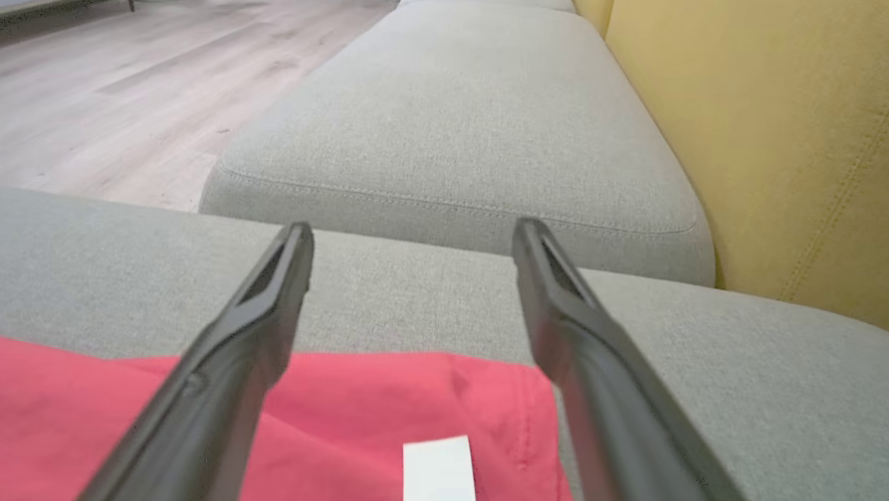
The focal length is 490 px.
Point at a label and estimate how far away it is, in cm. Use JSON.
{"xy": [439, 478], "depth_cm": 17.8}
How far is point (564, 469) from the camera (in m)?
0.205
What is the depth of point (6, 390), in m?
0.199
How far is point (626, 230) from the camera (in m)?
0.470
